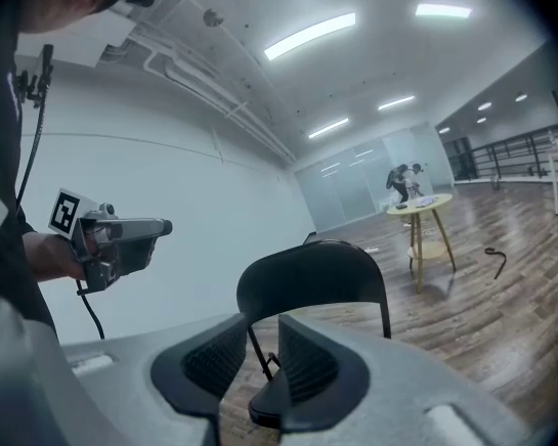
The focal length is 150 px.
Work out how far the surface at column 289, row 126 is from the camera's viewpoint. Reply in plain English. The surface at column 289, row 126 appears at a camera distance of 14.3 ft.
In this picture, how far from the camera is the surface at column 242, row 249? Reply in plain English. The surface at column 242, row 249 appears at a camera distance of 5.9 ft.
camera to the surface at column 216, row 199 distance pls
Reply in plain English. The surface at column 216, row 199 sits 5.5 ft from the camera.
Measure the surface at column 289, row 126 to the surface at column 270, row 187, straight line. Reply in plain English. Between the surface at column 289, row 126 and the surface at column 270, row 187, the distance is 8.1 ft.
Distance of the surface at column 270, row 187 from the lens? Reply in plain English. From the lens, the surface at column 270, row 187 is about 10.9 ft away.
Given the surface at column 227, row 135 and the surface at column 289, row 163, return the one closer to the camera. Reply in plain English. Comparing how far the surface at column 227, row 135 and the surface at column 289, row 163 are from the camera, the nearer is the surface at column 227, row 135.
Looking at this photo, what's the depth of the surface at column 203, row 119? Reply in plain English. From the viewpoint of this photo, the surface at column 203, row 119 is 6.3 ft away.
